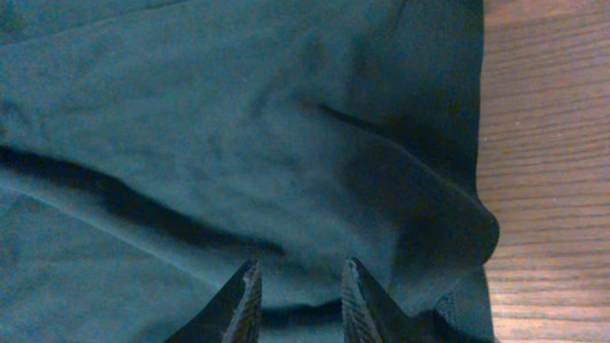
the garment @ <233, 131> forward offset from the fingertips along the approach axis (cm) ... 10
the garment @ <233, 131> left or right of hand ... left
